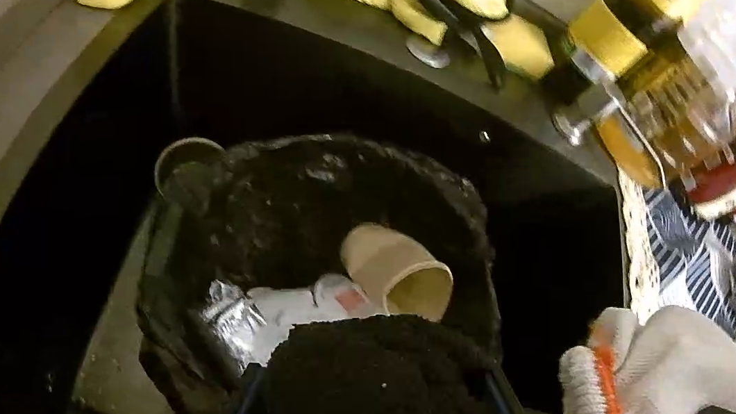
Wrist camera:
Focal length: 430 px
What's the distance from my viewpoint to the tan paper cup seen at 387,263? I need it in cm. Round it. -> 33 centimetres
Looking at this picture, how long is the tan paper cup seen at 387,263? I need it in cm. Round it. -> 10 centimetres
